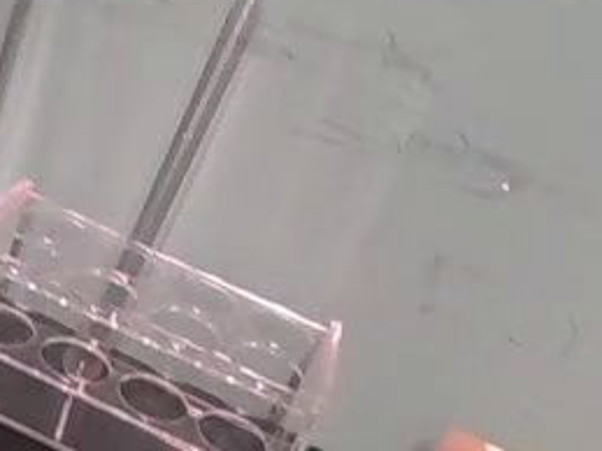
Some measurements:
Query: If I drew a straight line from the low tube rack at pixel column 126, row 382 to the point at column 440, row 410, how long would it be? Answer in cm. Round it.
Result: Looks like 14 cm.
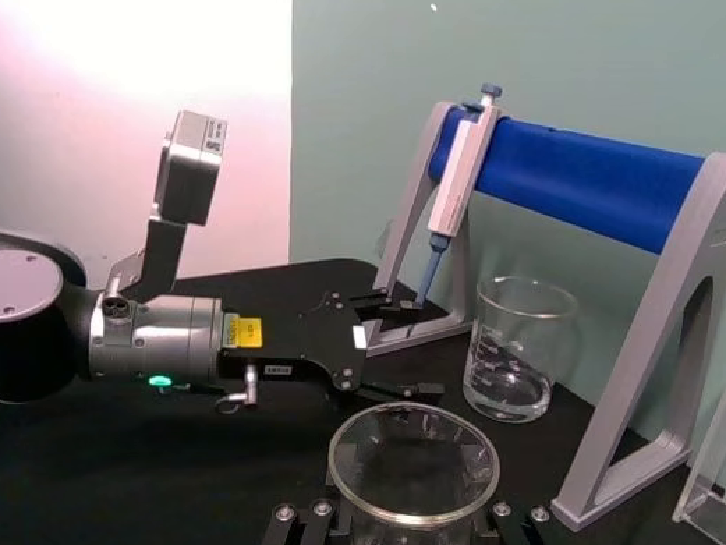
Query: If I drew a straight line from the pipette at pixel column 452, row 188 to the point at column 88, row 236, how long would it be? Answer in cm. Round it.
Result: Looks like 73 cm.
